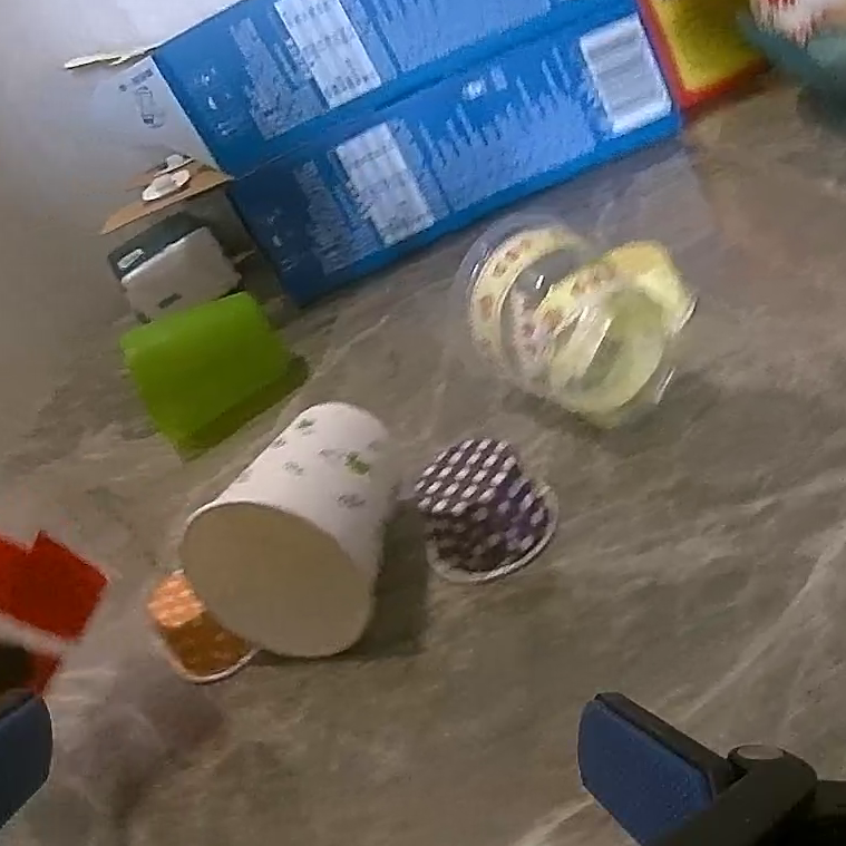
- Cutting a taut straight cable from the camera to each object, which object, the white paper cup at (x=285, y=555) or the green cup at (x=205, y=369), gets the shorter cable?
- The white paper cup
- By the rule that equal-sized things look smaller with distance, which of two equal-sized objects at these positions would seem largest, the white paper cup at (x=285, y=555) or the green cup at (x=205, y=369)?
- The white paper cup
